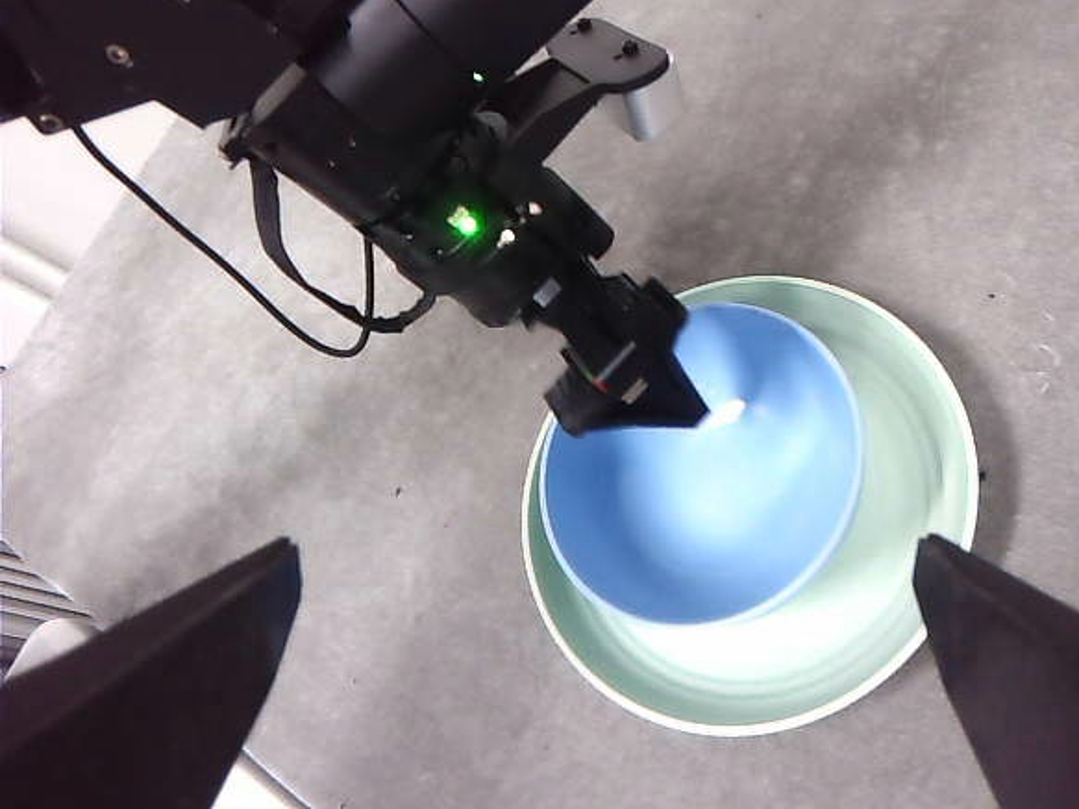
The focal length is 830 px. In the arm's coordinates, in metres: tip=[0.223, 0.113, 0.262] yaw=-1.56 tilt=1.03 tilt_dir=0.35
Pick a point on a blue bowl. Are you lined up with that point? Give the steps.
Blue bowl: at (676, 526)
Going straight down, the gripper lands at: (924, 767)
Offset right in the image ≈ -0.083 m
Offset up in the image ≈ 0.099 m
Image right, in the arm's axes = (cos(yaw), sin(yaw)) = (cos(-1.56), sin(-1.56)) = (0.011, -1.000)
Image up, in the arm's axes = (-sin(yaw), cos(yaw)) = (1.000, 0.011)
Move = offset right * image right + offset up * image up = -0.083 * (0.011, -1.000) + 0.099 * (1.000, 0.011) = (0.098, 0.084) m
Target = tip + move = (0.223, 0.113) + (0.098, 0.084) = (0.321, 0.197) m
Length of the move = sqrt(0.098^2 + 0.084^2) = 0.129 m
Lined up (within 0.02 m)? 0.129 >= 0.02, so no
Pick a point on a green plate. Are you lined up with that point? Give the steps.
Green plate: at (780, 671)
Going straight down, the gripper lands at: (924, 767)
Offset right in the image ≈ -0.048 m
Offset up in the image ≈ 0.037 m
Image right, in the arm's axes = (cos(yaw), sin(yaw)) = (cos(-1.56), sin(-1.56)) = (0.011, -1.000)
Image up, in the arm's axes = (-sin(yaw), cos(yaw)) = (1.000, 0.011)
Move = offset right * image right + offset up * image up = -0.048 * (0.011, -1.000) + 0.037 * (1.000, 0.011) = (0.036, 0.048) m
Target = tip + move = (0.223, 0.113) + (0.036, 0.048) = (0.259, 0.161) m
Length of the move = sqrt(0.036^2 + 0.048^2) = 0.060 m
Lined up (within 0.02 m)? 0.060 >= 0.02, so no
